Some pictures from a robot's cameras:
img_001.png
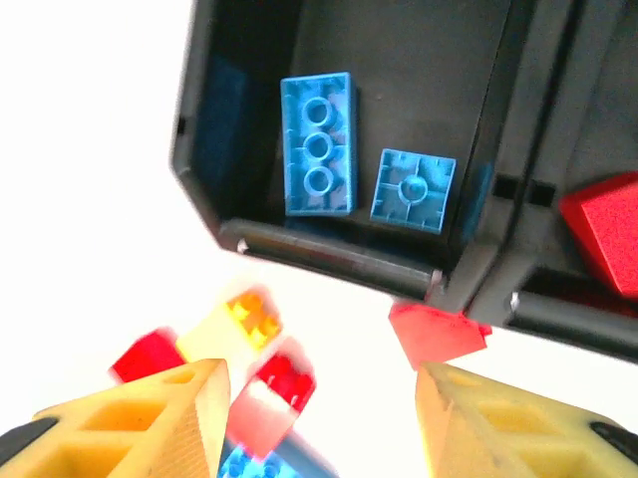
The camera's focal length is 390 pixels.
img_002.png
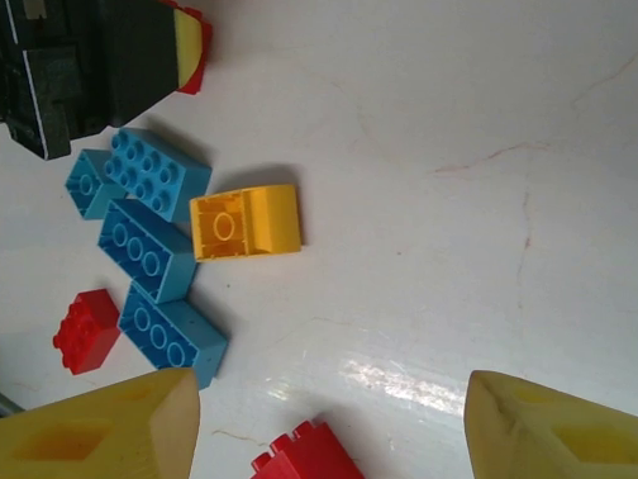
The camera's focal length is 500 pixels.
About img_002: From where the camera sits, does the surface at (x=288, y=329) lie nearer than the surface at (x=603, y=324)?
No

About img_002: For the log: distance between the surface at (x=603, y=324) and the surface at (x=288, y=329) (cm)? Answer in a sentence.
The distance separating the surface at (x=603, y=324) and the surface at (x=288, y=329) is roughly 13.8 cm.

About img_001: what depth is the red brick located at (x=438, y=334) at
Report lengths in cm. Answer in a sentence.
In camera coordinates, the red brick located at (x=438, y=334) has a depth of 18.9 cm.

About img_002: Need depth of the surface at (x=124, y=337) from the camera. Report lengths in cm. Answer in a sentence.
In camera coordinates, the surface at (x=124, y=337) has a depth of 32.8 cm.

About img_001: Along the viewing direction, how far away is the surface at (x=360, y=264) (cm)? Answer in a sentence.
The range from the camera to the surface at (x=360, y=264) is 16.7 cm.

